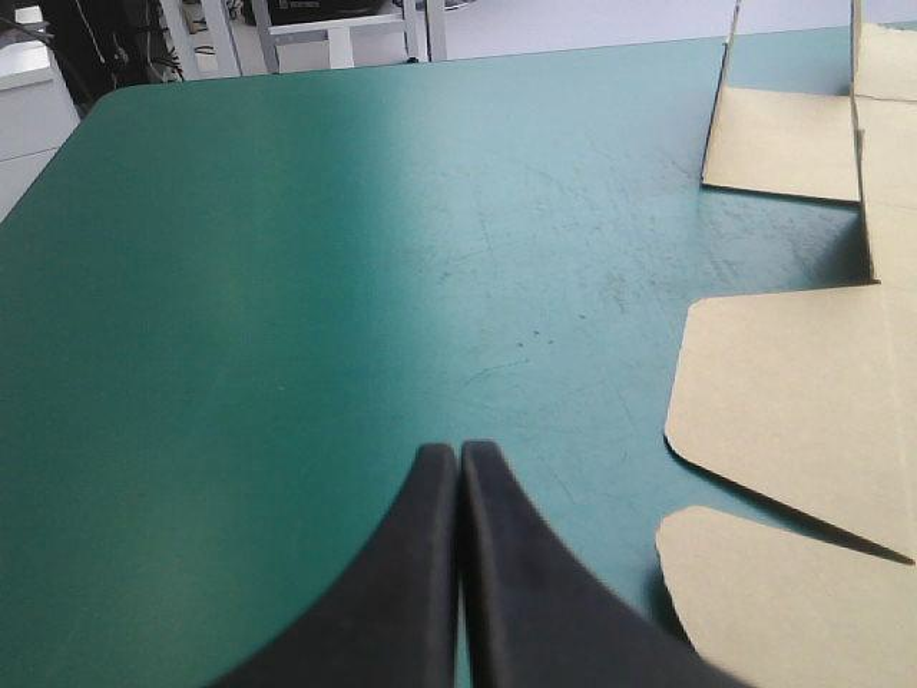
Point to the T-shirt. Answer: I don't see any T-shirt in this image.
